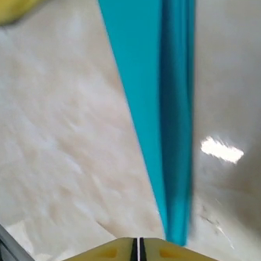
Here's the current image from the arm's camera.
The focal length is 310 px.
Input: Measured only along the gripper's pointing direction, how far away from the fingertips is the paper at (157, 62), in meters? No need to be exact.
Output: 0.04 meters.
